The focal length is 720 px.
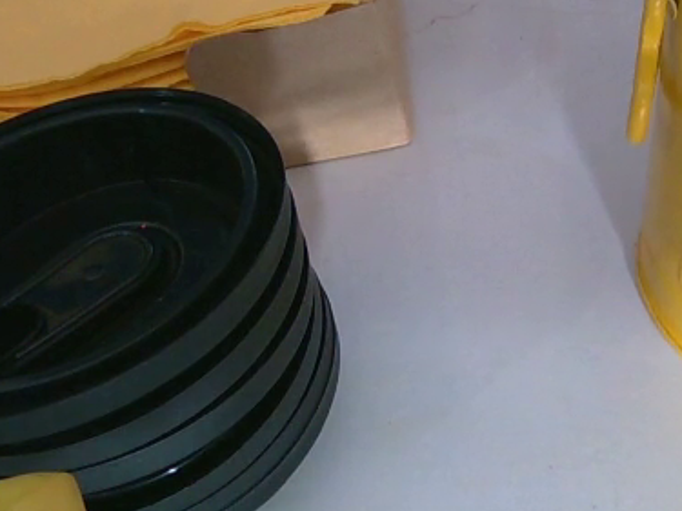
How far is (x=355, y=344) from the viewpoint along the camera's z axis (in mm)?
205

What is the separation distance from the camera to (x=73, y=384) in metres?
0.12

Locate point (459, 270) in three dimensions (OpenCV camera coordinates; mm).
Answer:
(36, 4, 213)

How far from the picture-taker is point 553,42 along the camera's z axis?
27.6 centimetres

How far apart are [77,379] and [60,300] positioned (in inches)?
1.70

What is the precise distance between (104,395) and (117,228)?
0.205 feet

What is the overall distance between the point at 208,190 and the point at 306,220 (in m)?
0.08

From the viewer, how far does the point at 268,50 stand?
22.2cm

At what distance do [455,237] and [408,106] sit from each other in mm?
70

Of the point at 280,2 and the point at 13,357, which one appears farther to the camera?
the point at 280,2

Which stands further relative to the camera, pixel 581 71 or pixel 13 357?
pixel 581 71

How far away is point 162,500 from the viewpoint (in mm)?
147

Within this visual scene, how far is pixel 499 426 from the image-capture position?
178mm

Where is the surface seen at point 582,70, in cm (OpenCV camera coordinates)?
(9.1, -7.0, 26.1)

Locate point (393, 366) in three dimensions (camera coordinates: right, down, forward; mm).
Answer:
(15, 31, 197)

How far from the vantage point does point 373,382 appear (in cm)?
19.5

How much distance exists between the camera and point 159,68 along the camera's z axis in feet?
0.75

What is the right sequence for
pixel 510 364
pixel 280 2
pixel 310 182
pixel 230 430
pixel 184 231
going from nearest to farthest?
1. pixel 230 430
2. pixel 184 231
3. pixel 510 364
4. pixel 280 2
5. pixel 310 182

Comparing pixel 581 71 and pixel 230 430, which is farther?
pixel 581 71

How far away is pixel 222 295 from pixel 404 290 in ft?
0.30

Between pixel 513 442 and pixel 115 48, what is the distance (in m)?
0.17

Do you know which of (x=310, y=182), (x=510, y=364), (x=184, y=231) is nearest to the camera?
(x=184, y=231)

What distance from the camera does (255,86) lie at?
0.762ft
